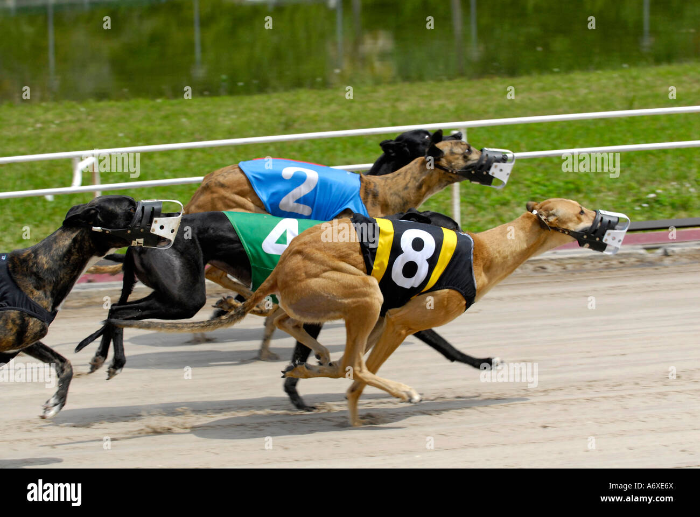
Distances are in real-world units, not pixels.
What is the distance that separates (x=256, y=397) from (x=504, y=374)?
1496 mm

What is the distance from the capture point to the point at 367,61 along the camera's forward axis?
15.7 metres

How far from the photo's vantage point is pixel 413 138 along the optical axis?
655 cm

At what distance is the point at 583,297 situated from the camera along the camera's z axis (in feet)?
22.4

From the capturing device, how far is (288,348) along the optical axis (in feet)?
20.4

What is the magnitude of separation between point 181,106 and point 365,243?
9.29 metres

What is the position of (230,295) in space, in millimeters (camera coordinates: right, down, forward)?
(-913, 285, 6672)

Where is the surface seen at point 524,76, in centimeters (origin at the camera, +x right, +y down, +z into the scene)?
(280, -292, 1406)

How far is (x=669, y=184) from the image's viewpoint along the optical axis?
30.0 feet

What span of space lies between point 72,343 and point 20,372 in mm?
656

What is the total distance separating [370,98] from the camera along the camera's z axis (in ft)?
43.1

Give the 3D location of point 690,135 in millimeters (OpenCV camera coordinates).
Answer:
(3965, -1432, 10195)

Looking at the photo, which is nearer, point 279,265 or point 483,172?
point 279,265

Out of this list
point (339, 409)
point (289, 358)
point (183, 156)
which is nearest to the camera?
point (339, 409)

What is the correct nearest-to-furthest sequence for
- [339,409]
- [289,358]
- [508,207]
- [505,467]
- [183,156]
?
[505,467], [339,409], [289,358], [508,207], [183,156]

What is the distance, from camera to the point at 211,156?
10414 mm

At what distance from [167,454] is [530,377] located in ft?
7.17

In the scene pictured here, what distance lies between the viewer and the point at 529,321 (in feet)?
20.9

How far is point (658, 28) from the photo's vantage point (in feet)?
55.0

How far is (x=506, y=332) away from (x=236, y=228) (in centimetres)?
211

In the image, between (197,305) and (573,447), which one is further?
(197,305)

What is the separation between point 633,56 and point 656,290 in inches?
374
